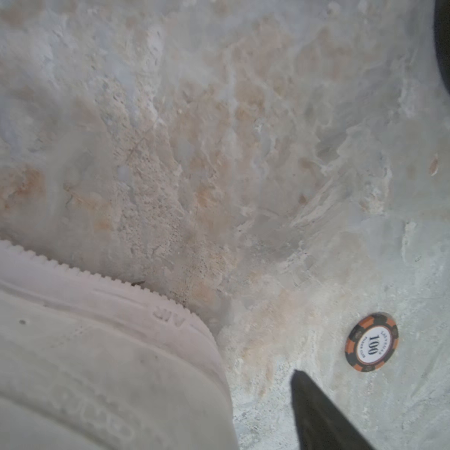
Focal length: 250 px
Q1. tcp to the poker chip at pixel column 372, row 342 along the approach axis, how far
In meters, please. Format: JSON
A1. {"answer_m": 0.067}

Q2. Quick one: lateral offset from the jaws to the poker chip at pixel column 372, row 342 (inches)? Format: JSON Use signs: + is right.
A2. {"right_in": 4.6}

